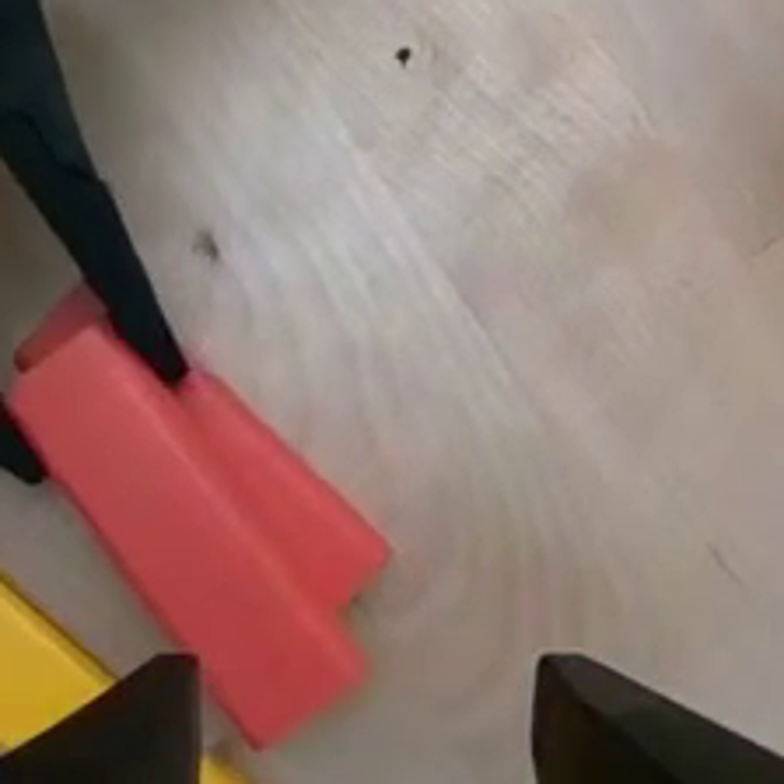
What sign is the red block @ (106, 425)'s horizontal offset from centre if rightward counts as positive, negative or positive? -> negative
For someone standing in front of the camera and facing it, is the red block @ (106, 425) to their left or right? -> right
